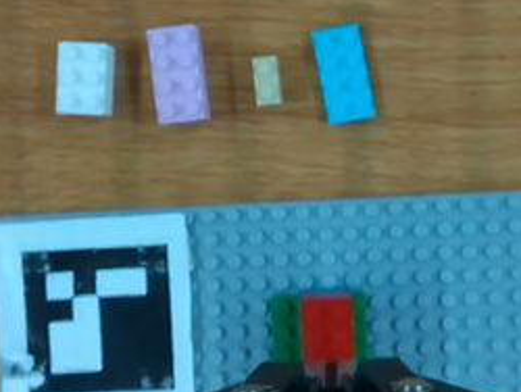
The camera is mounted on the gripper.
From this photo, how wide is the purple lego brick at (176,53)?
Approx. 0.7 inches.
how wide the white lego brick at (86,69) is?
Approx. 0.7 inches.
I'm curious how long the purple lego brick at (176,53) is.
Approx. 1.2 inches.
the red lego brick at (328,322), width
Approx. 0.6 inches.
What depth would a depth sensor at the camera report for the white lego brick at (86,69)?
Approx. 12.4 inches.
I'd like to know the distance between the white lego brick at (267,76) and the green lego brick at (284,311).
Approx. 3.1 inches.
